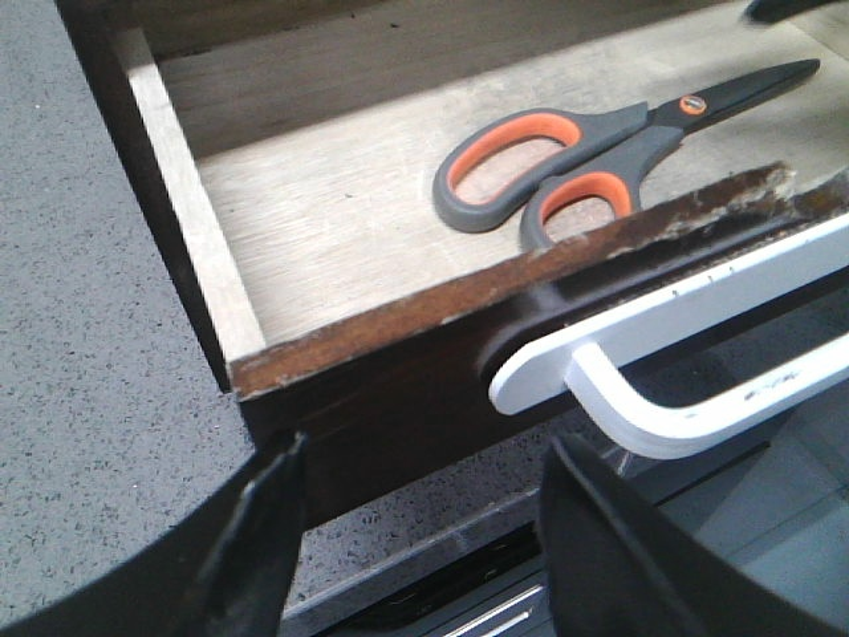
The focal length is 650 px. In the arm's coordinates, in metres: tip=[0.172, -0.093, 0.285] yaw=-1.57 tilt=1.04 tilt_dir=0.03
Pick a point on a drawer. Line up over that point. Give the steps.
Drawer: at (399, 360)
Going straight down, the gripper lands at: (425, 591)
Offset right in the picture ≈ -0.005 m
Offset up in the picture ≈ 0.025 m
Picture right, in the arm's axes = (cos(yaw), sin(yaw)) = (cos(-1.57), sin(-1.57)) = (0.001, -1.000)
Picture up, in the arm's axes = (-sin(yaw), cos(yaw)) = (1.000, 0.001)
Move = offset right × picture right + offset up × picture up = -0.005 × (0.001, -1.000) + 0.025 × (1.000, 0.001) = (0.025, 0.005) m
Goal = tip + move = (0.172, -0.093) + (0.025, 0.005) = (0.197, -0.088) m
Distance to move = √(0.025² + 0.005²) = 0.025 m
Already lined up (within 0.02 m)? 0.025 ≥ 0.02, so no
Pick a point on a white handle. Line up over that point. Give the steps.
White handle: at (663, 360)
Going straight down, the gripper lands at: (425, 591)
Offset right in the picture ≈ 0.068 m
Offset up in the picture ≈ 0.057 m
Picture right, in the arm's axes = (cos(yaw), sin(yaw)) = (cos(-1.57), sin(-1.57)) = (0.001, -1.000)
Picture up, in the arm's axes = (-sin(yaw), cos(yaw)) = (1.000, 0.001)
Move = offset right × picture right + offset up × picture up = 0.068 × (0.001, -1.000) + 0.057 × (1.000, 0.001) = (0.057, -0.068) m
Goal = tip + move = (0.172, -0.093) + (0.057, -0.068) = (0.229, -0.161) m
Distance to move = √(0.057² + (-0.068)²) = 0.089 m
Already lined up (within 0.02 m)? 0.089 ≥ 0.02, so no
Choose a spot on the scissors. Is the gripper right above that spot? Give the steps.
Scissors: at (597, 151)
Going straight down, the gripper lands at: (425, 591)
Offset right in the picture ≈ 0.069 m
Offset up in the picture ≈ 0.166 m
Picture right, in the arm's axes = (cos(yaw), sin(yaw)) = (cos(-1.57), sin(-1.57)) = (0.001, -1.000)
Picture up, in the arm's axes = (-sin(yaw), cos(yaw)) = (1.000, 0.001)
Move = offset right × picture right + offset up × picture up = 0.069 × (0.001, -1.000) + 0.166 × (1.000, 0.001) = (0.166, -0.069) m
Goal = tip + move = (0.172, -0.093) + (0.166, -0.069) = (0.338, -0.162) m
Distance to move = √(0.166² + (-0.069)²) = 0.180 m
Lined up (within 0.02 m)? 0.180 ≥ 0.02, so no
